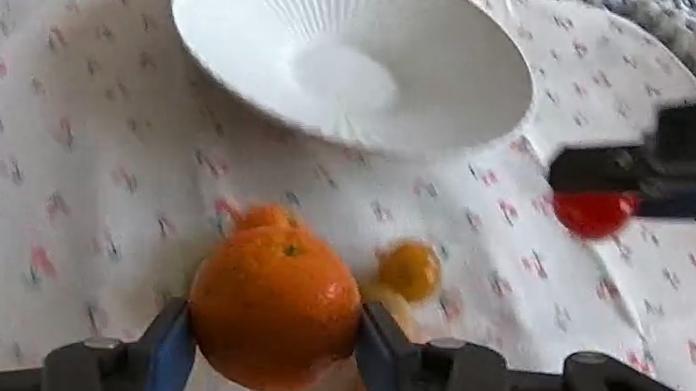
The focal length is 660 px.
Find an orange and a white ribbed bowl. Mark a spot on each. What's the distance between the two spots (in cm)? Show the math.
Orange: at (273, 300), depth ≈ 12.9 cm
White ribbed bowl: at (361, 51), depth ≈ 41.6 cm
Difference in the image plane ≈ 11.2 cm
Depth difference = 41.6 - 12.9 = 28.7 cm
Distance = √(difference in the image plane² + depth difference²) = √(11.2² + 28.7²) = 30.8 cm
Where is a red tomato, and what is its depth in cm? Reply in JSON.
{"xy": [590, 213], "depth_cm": 20.4}
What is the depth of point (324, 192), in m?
0.321
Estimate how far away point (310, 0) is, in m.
0.424
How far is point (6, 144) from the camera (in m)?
0.300
